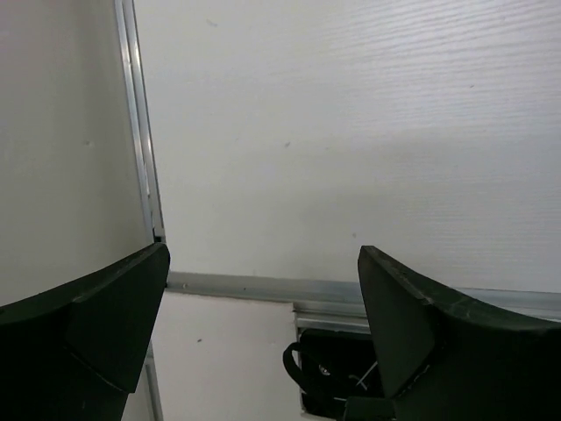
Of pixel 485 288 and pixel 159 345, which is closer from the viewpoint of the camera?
pixel 485 288

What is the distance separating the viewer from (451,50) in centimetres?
26.4

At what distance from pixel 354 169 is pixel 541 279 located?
17.3 centimetres

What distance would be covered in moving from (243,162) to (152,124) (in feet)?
0.387

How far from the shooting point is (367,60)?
0.286 metres

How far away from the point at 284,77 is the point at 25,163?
0.842ft

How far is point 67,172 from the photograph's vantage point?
361mm

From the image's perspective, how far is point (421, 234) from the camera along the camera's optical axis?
0.298 metres

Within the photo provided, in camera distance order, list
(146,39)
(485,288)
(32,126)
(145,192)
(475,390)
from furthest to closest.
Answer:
(145,192) → (146,39) → (32,126) → (485,288) → (475,390)

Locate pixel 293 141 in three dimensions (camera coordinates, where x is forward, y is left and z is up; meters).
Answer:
(0.322, -0.018, 0.067)

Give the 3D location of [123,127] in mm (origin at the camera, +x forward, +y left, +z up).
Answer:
(406, 179, 102)

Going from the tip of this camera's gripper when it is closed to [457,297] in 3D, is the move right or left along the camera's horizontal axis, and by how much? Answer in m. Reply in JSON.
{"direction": "right", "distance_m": 0.052}

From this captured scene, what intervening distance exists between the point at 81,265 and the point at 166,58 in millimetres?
241

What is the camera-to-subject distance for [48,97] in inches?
13.47

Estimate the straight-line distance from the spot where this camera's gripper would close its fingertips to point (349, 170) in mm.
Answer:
184

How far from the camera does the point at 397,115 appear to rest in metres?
0.286

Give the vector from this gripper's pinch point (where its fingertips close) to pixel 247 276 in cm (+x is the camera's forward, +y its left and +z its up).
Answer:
(22.2, 2.3, -5.1)

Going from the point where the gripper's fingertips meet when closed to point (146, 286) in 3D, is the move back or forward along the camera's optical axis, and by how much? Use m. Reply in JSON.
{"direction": "back", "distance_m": 0.023}

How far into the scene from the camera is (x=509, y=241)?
27.5 centimetres

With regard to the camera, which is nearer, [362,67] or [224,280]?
[362,67]

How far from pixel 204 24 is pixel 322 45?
0.395ft

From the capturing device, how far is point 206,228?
37.6cm

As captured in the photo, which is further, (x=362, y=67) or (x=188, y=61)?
(x=188, y=61)

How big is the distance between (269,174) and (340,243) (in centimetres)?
9.5

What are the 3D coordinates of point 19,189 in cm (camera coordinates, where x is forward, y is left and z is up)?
(31.8, 23.7, 2.2)

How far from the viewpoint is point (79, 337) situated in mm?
84

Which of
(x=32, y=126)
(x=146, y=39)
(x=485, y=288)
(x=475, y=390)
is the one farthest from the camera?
(x=146, y=39)
